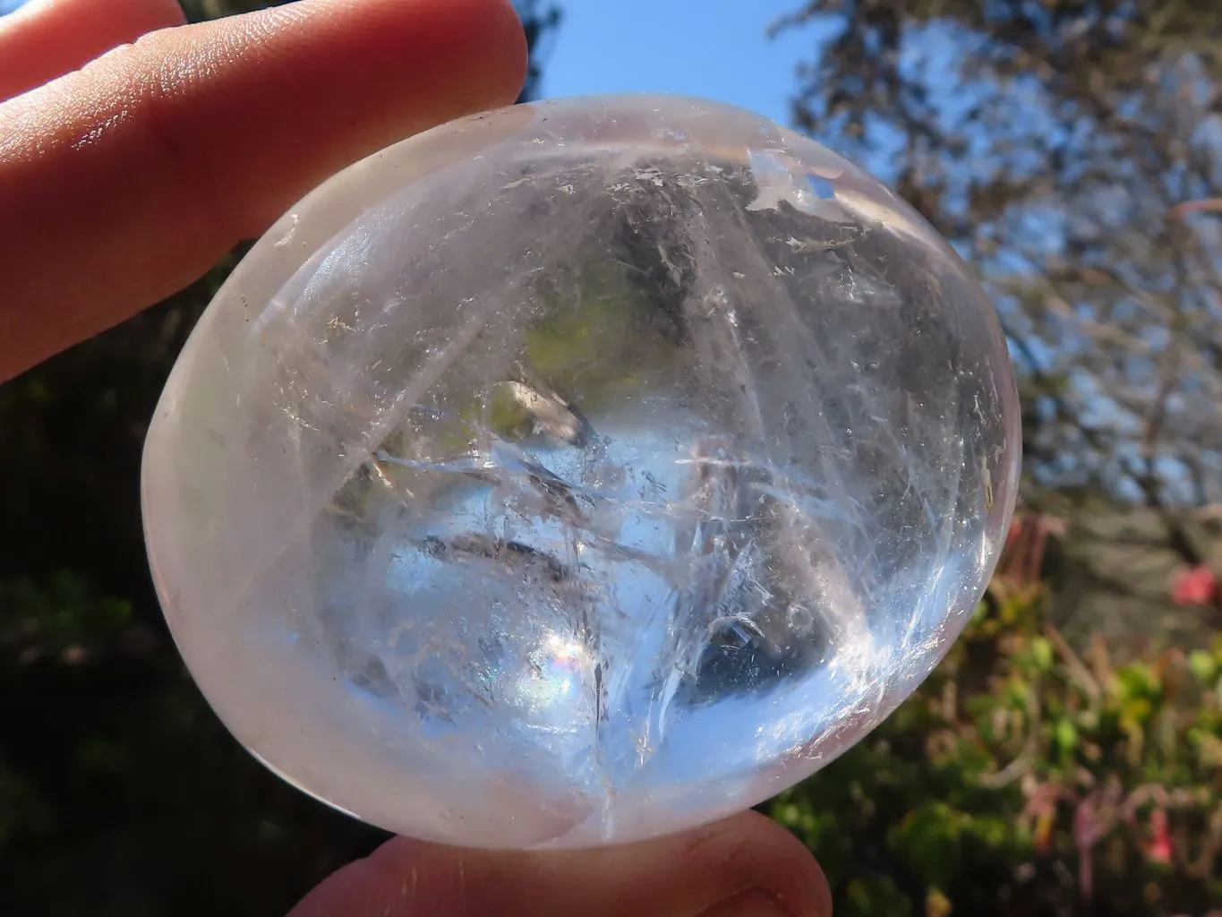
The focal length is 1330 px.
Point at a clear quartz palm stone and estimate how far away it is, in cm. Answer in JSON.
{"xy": [576, 475], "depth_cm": 9.5}
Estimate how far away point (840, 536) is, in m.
0.097
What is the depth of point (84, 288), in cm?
11.8
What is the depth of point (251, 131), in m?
0.121
